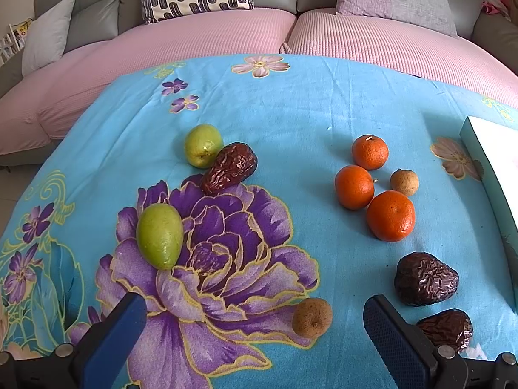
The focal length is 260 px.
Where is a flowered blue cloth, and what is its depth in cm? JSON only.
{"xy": [218, 386], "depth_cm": 13.9}
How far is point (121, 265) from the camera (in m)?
0.19
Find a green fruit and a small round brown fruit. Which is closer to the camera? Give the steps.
Green fruit: at (159, 224), depth ≈ 18.0 cm
Small round brown fruit: at (313, 316), depth ≈ 14.3 cm
Comparison: 14.3 < 18.0
Closer to the camera: small round brown fruit
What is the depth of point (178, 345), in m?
0.16
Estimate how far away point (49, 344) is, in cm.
15.4
